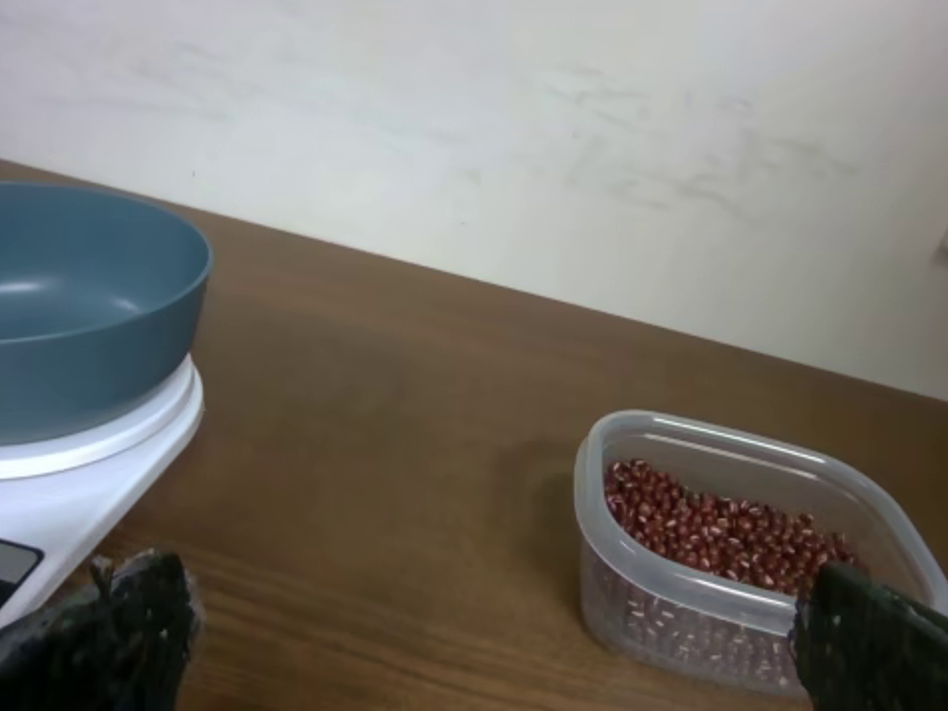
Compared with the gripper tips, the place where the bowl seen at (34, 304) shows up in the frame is higher.
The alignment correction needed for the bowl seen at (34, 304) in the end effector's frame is 26 cm left and 5 cm down.
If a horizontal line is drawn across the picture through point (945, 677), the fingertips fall above it.
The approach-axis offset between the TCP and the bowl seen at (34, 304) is 25 cm.
